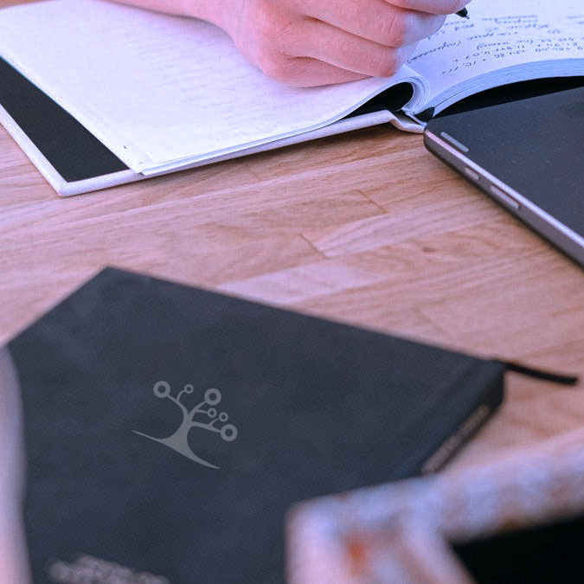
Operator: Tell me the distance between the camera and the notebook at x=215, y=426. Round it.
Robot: Approximately 22 inches.
